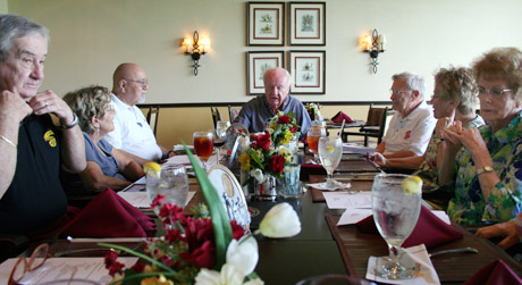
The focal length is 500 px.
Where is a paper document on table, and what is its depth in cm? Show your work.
Location: (144, 199)
Edge pixels: (118, 194), (193, 195)
Apparent size = sqrt((193 - 118)^2 + (195 - 194)^2) = 75 px
Actual size: about 20.2 cm
Depth = focal length * actual size / apparent size = 500 * 20.2 / 75 = 134.7 cm
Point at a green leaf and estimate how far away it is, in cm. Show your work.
Location: (215, 211)
Edge pixels: (182, 140), (220, 270)
Apparent size = sqrt((220 - 182)^2 + (270 - 140)^2) = 135 px
Actual size: about 17.4 cm
Depth = focal length * actual size / apparent size = 500 * 17.4 / 135 = 64.4 cm
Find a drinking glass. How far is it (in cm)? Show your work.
Location: (394, 219)
Edge pixels: (393, 174), (396, 278)
Apparent size = sqrt((396 - 393)^2 + (278 - 174)^2) = 104 px
Actual size: about 18.5 cm
Depth = focal length * actual size / apparent size = 500 * 18.5 / 104 = 88.9 cm
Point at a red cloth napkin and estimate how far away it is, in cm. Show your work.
Location: (421, 231)
Edge pixels: (356, 225), (461, 233)
Apparent size = sqrt((461 - 356)^2 + (233 - 225)^2) = 105 px
Actual size: about 21.2 cm
Depth = focal length * actual size / apparent size = 500 * 21.2 / 105 = 101.0 cm
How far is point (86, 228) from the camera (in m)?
1.057
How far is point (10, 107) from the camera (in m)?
1.306
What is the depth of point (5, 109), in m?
1.297
